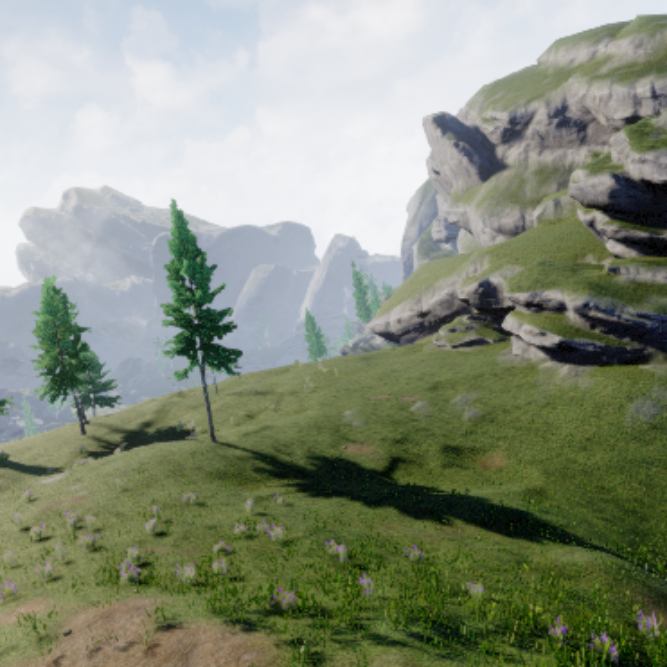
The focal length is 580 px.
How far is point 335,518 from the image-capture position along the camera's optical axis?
2608 cm

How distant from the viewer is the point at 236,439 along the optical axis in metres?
36.9

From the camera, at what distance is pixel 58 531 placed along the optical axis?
81.9ft

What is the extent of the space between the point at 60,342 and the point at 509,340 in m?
38.1

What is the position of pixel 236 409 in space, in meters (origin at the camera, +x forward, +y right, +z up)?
(47.47, -8.25, -6.10)

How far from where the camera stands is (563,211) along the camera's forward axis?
5873 centimetres

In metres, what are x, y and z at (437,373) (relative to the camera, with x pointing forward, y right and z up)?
(45.56, 7.60, -2.83)

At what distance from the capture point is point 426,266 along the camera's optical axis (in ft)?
229

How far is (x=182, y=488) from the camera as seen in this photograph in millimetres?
29317

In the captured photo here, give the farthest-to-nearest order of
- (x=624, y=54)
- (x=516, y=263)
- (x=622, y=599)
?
(x=624, y=54)
(x=516, y=263)
(x=622, y=599)

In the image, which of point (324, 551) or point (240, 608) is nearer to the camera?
point (240, 608)

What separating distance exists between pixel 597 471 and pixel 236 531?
61.9 feet

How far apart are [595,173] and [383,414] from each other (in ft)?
78.3

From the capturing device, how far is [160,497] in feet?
91.3

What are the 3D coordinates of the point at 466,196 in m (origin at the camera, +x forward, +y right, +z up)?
(79.31, 17.51, 18.75)

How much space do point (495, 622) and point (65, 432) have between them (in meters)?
42.9

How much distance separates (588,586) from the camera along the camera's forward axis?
2092 centimetres

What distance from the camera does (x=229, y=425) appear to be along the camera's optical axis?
4351 centimetres

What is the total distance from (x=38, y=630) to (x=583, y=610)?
52.2 ft

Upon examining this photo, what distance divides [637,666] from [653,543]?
41.3ft

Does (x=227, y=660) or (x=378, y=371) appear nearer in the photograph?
(x=227, y=660)

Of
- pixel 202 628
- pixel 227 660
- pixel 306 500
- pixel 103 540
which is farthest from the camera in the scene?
pixel 306 500

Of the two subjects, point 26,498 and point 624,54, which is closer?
point 26,498
